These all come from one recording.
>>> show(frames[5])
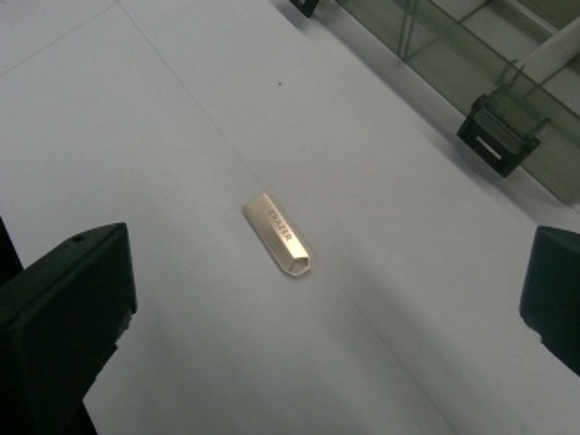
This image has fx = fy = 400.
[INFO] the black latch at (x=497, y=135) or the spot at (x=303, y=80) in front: the black latch at (x=497, y=135)
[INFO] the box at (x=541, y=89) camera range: 5.0 in
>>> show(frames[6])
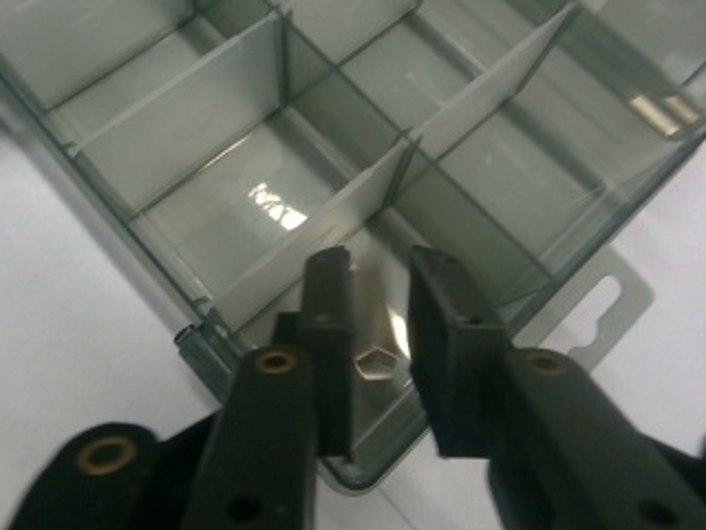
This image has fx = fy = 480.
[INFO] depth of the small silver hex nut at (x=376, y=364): 5.0 in
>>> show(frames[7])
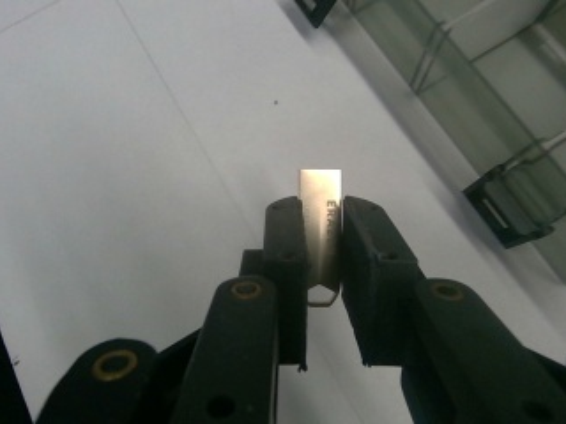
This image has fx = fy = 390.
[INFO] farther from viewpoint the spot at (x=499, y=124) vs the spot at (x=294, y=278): the spot at (x=499, y=124)
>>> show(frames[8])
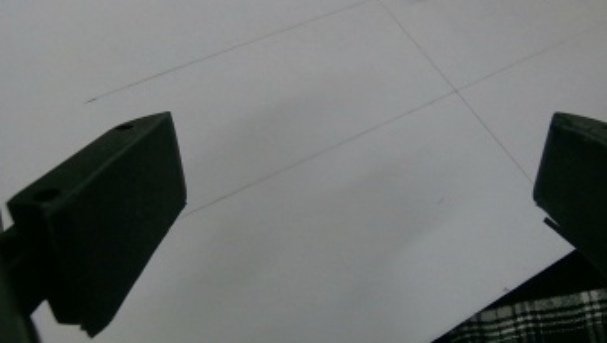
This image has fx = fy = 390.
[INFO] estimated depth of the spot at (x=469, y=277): 7.1 in
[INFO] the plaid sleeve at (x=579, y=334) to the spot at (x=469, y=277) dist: 2.1 in
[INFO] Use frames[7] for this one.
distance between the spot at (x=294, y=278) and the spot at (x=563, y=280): 4.7 in
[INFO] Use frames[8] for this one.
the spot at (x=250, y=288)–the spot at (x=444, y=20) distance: 8.3 in
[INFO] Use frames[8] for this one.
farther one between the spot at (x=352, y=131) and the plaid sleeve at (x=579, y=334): the spot at (x=352, y=131)
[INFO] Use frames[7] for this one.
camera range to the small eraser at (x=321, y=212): 4.1 in
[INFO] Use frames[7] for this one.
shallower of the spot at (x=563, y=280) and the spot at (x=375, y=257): the spot at (x=375, y=257)
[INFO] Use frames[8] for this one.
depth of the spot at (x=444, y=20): 10.1 in
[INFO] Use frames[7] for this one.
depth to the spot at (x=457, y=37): 5.2 in
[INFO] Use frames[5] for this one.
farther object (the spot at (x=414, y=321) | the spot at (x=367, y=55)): the spot at (x=367, y=55)
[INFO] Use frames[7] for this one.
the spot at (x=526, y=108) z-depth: 6.2 in
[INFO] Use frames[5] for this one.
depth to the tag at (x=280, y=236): 6.5 in
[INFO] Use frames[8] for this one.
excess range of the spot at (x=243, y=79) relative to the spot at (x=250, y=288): 2.2 in
